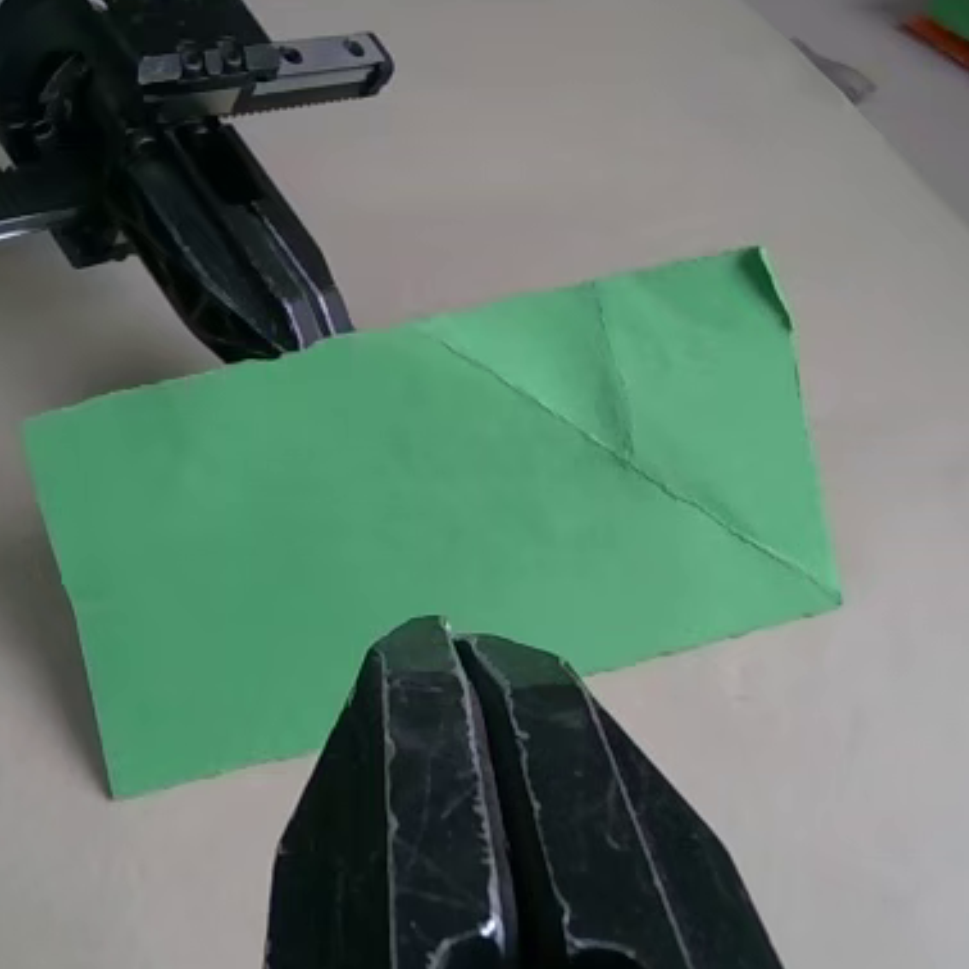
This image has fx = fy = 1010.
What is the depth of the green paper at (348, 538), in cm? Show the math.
True size ≈ 14.7 cm
Edges: (76, 607), (804, 424)
Size in the image = √((804 − 76)² + (607 − 424)²) = 751 px
Depth = focal length × true size ÷ size in the image = 1010 × 14.7 ÷ 751 = 19.8 cm
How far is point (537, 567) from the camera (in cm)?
19.5
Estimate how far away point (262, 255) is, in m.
0.21
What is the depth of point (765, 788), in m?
0.18
